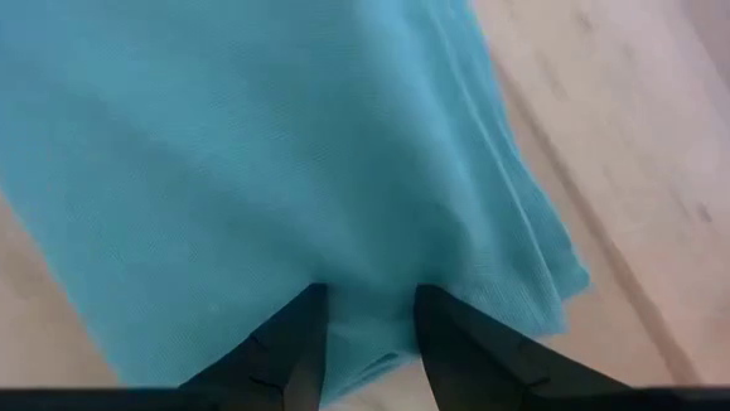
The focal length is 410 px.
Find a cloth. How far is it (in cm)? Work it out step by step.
Location: (246, 149)
Edge pixels: (9, 199), (547, 199)
Apparent size = 547 - 9 = 538 px
Actual size: about 14.0 cm
Distance = focal length * actual size / apparent size = 410 * 14.0 / 538 = 10.7 cm
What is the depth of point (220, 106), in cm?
10.2
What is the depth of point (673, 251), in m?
0.127
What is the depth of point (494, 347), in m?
0.069
